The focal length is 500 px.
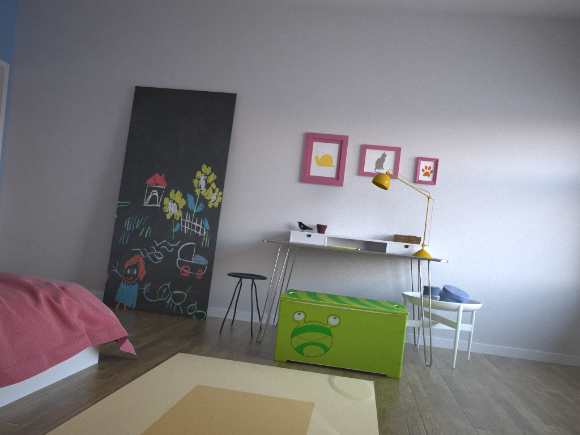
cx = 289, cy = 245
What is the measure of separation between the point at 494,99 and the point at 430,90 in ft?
1.74

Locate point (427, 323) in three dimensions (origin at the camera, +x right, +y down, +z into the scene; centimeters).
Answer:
(104, 59, 381)

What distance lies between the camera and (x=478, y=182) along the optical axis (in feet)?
13.9

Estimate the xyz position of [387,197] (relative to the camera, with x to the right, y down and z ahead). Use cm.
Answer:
(84, -41, 433)

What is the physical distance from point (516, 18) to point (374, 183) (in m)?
1.86

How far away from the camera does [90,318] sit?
2.46 meters

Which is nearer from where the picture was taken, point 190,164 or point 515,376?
point 515,376

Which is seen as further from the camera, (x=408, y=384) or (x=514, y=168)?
(x=514, y=168)

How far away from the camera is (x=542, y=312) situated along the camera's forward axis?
416 centimetres

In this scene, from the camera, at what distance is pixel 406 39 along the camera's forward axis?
4.30 meters

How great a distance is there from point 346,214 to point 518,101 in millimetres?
1700

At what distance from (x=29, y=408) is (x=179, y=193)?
2678 mm

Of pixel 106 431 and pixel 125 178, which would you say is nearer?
pixel 106 431

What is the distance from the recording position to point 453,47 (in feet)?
13.9

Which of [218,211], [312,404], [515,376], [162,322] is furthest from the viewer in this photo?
[218,211]

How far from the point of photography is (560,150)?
414 cm

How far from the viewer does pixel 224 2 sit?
14.8 feet

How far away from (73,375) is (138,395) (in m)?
0.44

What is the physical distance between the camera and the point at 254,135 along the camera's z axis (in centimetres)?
448

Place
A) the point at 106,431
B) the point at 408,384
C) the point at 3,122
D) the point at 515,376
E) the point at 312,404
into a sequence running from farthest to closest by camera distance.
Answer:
the point at 3,122 → the point at 515,376 → the point at 408,384 → the point at 312,404 → the point at 106,431

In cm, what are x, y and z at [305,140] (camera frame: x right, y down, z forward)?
(14, -92, 440)

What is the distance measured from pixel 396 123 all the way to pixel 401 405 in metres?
2.57

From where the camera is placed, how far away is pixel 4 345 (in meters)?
1.91
